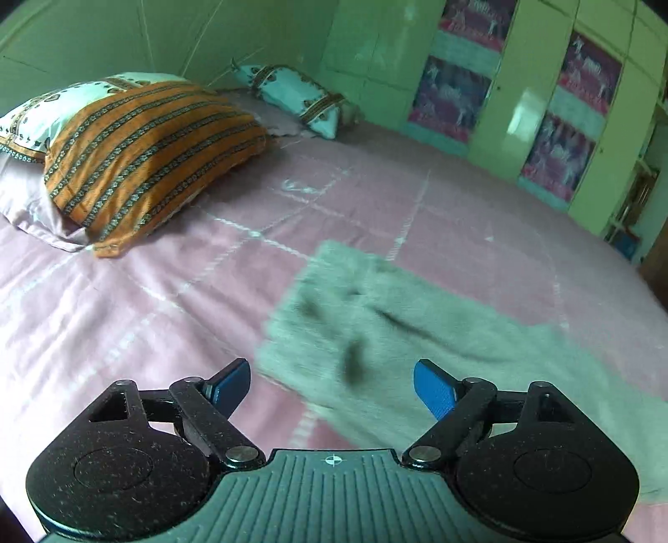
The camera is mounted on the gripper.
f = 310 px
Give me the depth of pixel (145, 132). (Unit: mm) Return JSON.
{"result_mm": 284}
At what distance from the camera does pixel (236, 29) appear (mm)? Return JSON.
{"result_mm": 768}
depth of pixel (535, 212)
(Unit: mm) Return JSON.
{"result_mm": 851}
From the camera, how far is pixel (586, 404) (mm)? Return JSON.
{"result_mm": 256}
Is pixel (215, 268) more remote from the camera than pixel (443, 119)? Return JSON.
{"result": false}
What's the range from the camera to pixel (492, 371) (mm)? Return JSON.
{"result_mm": 258}
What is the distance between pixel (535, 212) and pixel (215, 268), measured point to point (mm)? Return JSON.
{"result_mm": 980}
